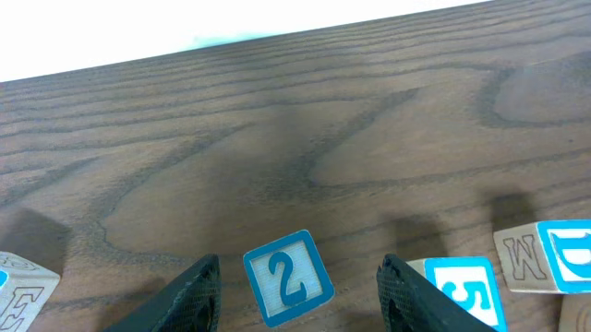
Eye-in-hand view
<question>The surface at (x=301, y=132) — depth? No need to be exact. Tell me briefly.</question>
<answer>18 cm.</answer>
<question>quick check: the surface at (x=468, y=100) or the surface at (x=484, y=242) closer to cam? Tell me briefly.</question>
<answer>Closer: the surface at (x=484, y=242)</answer>
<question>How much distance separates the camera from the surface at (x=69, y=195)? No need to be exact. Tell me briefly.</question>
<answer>About 16 cm from the camera.</answer>
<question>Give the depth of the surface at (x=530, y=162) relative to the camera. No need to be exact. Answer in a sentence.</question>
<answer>I'd say 18 cm.</answer>
